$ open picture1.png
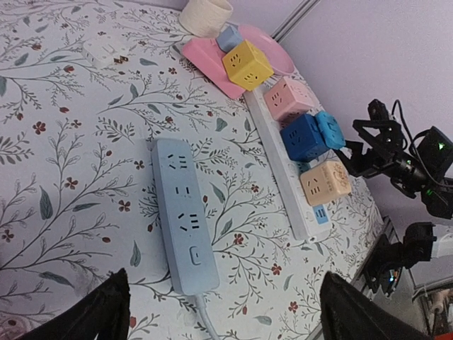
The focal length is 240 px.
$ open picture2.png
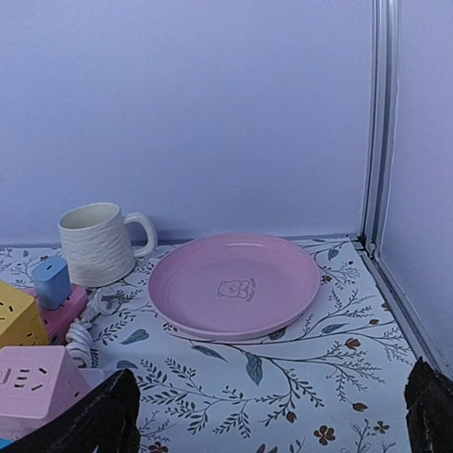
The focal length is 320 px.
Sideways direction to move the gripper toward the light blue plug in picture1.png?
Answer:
right
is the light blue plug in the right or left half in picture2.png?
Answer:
left
